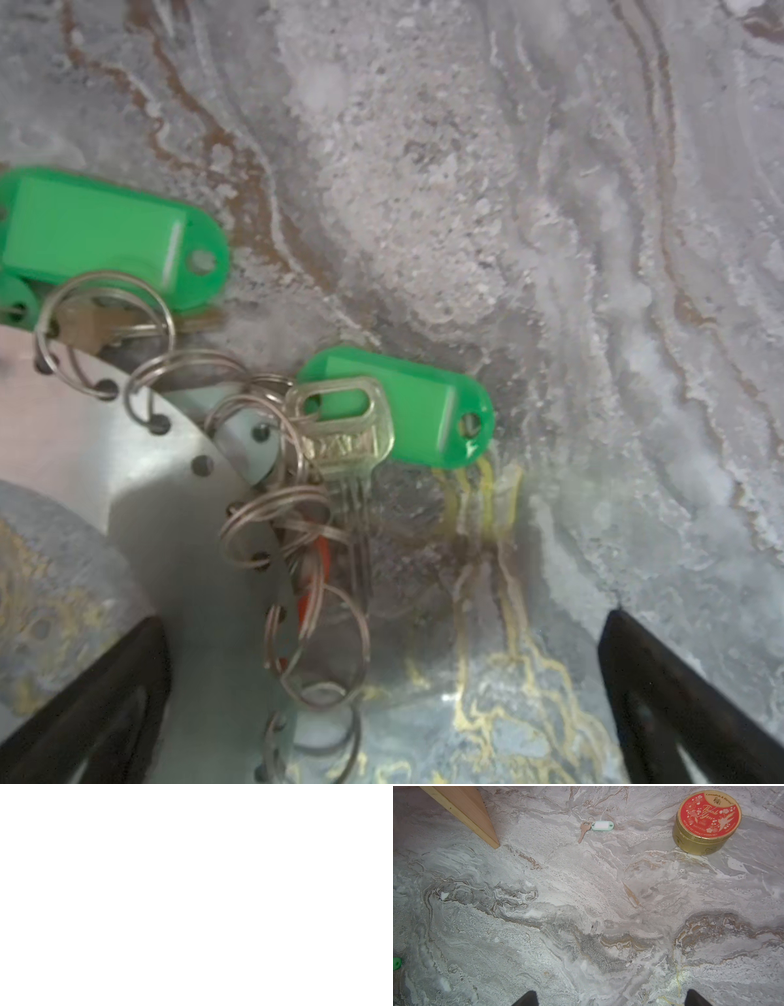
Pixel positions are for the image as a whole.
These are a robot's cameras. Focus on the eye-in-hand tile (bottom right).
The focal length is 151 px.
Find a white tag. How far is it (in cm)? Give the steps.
Pixel: (598, 826)
Edges: (591, 825), (613, 825)
Span in pixels = 613 - 591 = 22 px
Physical span: about 4.8 cm
Distance = focal length * physical span / span in pixels = 151 * 4.8 / 22 = 32.9 cm
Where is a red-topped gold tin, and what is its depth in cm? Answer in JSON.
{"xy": [707, 820], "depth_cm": 25.1}
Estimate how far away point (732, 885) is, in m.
0.255
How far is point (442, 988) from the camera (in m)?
0.272
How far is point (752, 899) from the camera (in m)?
0.245
